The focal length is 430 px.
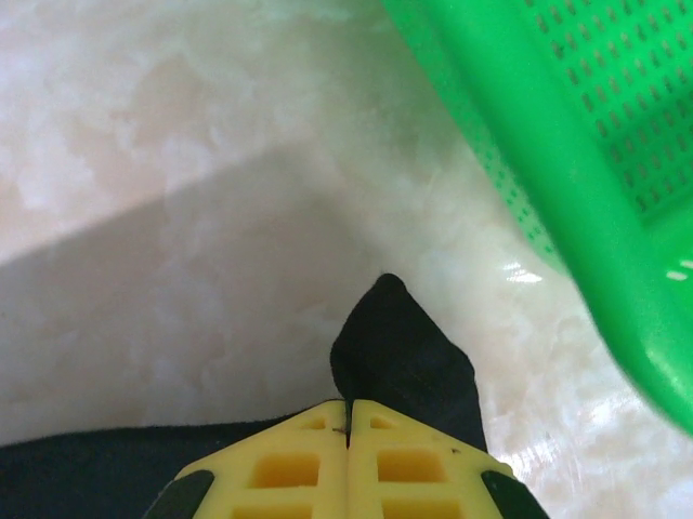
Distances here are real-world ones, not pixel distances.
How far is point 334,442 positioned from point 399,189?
0.115 meters

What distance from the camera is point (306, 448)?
0.072 metres

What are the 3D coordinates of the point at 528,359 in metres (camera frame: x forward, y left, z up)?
(0.175, -0.075, -0.039)

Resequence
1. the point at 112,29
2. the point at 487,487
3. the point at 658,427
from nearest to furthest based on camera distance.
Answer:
1. the point at 487,487
2. the point at 112,29
3. the point at 658,427

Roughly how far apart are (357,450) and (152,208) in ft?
0.428

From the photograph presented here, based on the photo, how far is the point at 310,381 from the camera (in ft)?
0.555

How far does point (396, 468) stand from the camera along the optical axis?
0.072 m

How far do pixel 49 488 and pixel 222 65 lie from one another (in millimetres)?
173

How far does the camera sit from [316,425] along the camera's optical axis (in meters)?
0.081

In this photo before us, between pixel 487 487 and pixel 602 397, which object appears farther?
pixel 602 397

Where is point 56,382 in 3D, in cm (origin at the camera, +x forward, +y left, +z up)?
(16.2, 11.2, -4.6)

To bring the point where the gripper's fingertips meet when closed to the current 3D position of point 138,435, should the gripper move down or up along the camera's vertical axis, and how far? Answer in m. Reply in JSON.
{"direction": "down", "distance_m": 0.031}

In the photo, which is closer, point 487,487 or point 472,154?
point 487,487

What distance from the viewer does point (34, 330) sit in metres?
0.161

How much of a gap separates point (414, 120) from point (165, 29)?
0.101 metres

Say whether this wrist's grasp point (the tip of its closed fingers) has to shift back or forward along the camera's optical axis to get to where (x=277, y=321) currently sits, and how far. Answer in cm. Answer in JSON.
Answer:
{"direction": "forward", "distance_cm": 7.4}

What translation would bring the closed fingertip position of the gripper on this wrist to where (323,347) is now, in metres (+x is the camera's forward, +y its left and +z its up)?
(0.075, 0.010, 0.002)

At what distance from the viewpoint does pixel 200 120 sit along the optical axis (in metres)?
0.162

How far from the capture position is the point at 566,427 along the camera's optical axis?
0.582 feet

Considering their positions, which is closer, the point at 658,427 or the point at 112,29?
the point at 112,29

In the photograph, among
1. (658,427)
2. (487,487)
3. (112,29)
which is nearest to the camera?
(487,487)

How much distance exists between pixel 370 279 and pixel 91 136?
119mm

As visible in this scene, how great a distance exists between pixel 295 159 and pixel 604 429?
17.1cm

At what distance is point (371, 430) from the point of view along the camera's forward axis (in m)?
0.077

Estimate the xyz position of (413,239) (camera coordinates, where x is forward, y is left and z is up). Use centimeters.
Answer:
(16.9, -2.6, 1.0)

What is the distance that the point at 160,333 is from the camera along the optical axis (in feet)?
0.539

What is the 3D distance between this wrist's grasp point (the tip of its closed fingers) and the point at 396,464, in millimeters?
23
